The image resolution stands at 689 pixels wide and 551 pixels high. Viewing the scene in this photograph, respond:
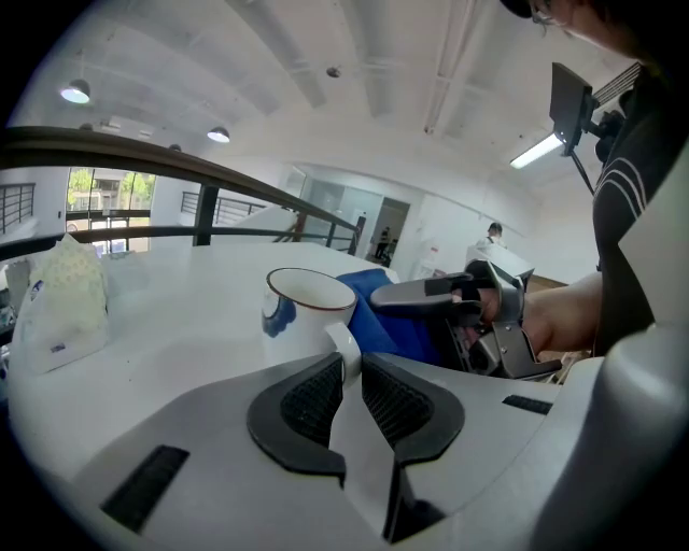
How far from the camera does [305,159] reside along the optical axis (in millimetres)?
3486

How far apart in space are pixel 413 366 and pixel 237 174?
2.670 feet

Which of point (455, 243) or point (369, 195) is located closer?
point (455, 243)

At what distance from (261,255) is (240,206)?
4822 mm

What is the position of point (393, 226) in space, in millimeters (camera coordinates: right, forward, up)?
(1258, 4475, 1403)

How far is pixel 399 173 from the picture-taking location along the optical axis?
323.7 cm

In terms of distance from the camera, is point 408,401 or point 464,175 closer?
point 408,401

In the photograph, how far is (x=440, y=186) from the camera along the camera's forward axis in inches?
123.61

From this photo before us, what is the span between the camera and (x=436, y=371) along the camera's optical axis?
0.075 meters

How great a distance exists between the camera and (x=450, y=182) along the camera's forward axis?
3.067 m

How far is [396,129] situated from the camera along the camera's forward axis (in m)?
2.947

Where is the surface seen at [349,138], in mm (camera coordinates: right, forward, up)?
(-4, 3174, 3238)

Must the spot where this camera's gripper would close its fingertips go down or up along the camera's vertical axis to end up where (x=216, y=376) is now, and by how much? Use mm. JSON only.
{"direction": "down", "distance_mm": 41}

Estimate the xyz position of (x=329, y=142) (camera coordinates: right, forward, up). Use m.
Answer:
(-0.469, 3.264, 3.197)

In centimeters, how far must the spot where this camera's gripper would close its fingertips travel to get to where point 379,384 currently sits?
3.0

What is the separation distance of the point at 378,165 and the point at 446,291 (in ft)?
13.322

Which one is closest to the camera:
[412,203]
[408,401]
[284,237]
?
[408,401]

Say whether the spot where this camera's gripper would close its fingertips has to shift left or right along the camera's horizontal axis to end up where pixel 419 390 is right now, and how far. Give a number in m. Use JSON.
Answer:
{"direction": "right", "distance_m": 0.023}

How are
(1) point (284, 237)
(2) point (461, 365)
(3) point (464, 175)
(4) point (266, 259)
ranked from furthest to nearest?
(3) point (464, 175), (1) point (284, 237), (4) point (266, 259), (2) point (461, 365)

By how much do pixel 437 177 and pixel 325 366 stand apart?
4.276 m

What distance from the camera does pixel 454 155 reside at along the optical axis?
2865mm

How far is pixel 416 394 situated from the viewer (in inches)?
2.40

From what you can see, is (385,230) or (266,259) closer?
(266,259)

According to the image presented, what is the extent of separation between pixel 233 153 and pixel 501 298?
6.189m

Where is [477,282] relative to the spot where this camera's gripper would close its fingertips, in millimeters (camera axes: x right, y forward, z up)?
(116, 25, 46)

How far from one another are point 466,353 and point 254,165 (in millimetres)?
5581

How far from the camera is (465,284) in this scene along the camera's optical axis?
139mm
